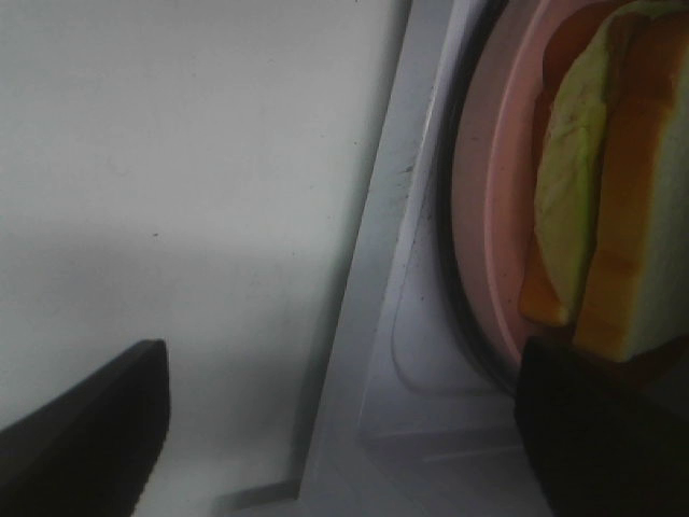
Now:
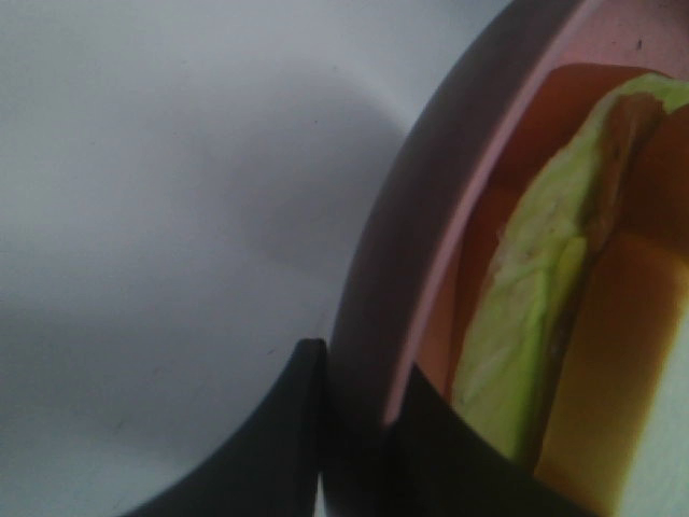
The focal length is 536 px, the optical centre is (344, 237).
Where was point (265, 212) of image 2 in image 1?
out of view
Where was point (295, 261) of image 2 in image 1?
out of view
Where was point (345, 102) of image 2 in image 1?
out of view
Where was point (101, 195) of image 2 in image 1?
out of view
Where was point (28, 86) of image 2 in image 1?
out of view
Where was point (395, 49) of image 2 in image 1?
out of view
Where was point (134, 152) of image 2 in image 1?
out of view
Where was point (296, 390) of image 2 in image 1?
on the gripper
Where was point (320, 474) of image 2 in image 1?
on the gripper
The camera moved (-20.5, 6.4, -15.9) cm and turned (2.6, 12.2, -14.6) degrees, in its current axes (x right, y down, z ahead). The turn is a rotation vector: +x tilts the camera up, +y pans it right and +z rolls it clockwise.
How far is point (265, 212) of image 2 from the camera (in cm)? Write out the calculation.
In image 1: out of view, so can't triangulate
Depth by eye ≈ 26.4 cm
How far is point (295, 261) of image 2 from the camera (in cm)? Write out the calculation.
In image 1: out of view, so can't triangulate
Depth by eye ≈ 28.5 cm
